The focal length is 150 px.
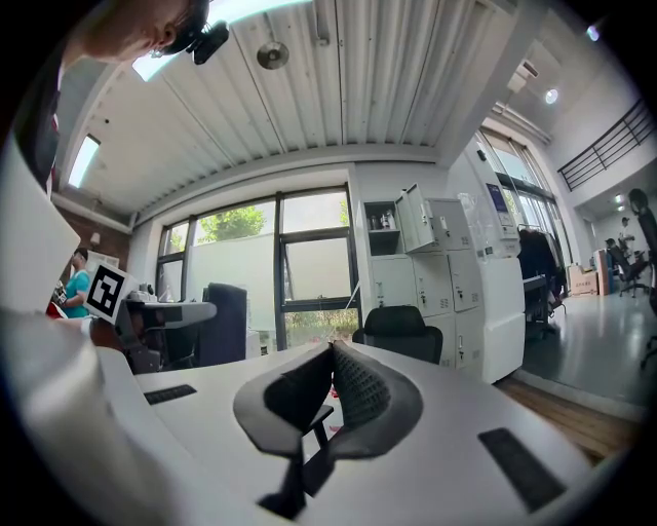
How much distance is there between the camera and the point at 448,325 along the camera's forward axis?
0.93 meters

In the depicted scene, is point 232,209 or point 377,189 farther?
point 232,209

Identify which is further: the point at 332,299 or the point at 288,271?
the point at 288,271

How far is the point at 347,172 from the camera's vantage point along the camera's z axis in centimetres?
173.7

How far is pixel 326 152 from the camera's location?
64.72 inches

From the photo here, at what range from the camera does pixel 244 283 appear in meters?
1.87

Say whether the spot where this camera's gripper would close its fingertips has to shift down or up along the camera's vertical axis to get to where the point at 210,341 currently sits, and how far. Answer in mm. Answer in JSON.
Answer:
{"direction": "down", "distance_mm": 51}

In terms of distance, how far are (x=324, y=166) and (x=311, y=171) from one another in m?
0.17

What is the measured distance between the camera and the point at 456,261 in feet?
3.26

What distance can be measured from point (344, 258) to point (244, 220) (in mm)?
1524

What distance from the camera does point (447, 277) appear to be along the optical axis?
0.98m

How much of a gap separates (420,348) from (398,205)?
3.256 ft

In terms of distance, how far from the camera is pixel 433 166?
165.2 cm

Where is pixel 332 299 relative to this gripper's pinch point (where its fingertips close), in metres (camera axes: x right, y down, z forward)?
(0.023, 0.322, 1.604)

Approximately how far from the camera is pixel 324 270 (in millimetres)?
1897

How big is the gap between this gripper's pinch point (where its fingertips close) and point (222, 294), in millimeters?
175

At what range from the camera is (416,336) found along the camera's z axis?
2.609 feet

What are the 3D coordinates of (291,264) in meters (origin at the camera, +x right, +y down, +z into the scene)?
(-0.497, -0.015, 1.924)

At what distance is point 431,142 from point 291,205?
2104 mm

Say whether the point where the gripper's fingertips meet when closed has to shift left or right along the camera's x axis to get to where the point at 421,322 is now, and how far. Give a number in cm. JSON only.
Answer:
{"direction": "right", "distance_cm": 51.6}

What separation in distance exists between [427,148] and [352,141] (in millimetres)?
1023

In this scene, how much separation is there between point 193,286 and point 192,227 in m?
1.00

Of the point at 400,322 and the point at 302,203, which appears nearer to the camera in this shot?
the point at 400,322

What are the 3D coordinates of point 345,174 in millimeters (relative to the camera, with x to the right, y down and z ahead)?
(185, -1145, 1780)

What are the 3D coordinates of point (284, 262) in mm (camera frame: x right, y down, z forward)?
(-571, -41, 1903)

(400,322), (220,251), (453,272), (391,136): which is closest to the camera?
(400,322)

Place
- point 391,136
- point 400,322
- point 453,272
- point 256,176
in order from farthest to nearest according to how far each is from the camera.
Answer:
point 256,176 → point 391,136 → point 453,272 → point 400,322
